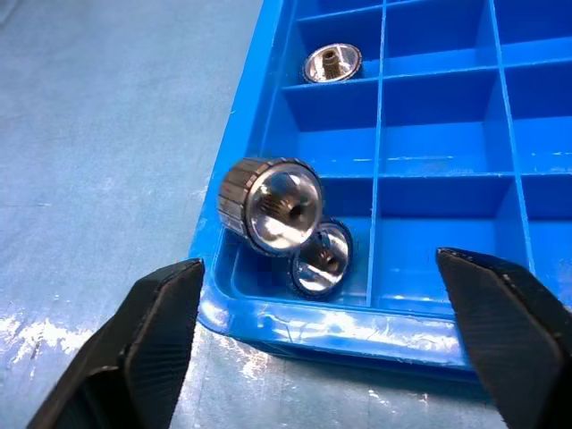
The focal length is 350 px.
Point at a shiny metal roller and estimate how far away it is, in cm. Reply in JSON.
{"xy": [269, 197], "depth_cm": 11.4}
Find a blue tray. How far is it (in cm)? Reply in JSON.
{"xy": [440, 149], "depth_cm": 17.5}
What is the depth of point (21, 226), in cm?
24.3
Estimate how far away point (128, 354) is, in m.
0.062
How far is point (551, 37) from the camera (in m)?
0.185
